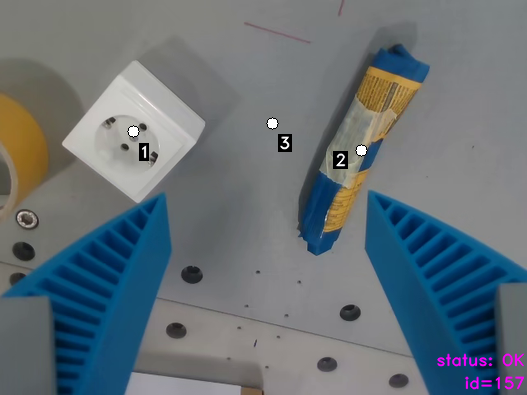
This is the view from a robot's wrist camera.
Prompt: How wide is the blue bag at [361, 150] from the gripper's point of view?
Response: 33 mm

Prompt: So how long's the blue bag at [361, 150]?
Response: 145 mm

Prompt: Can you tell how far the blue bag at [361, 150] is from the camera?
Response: 329 mm

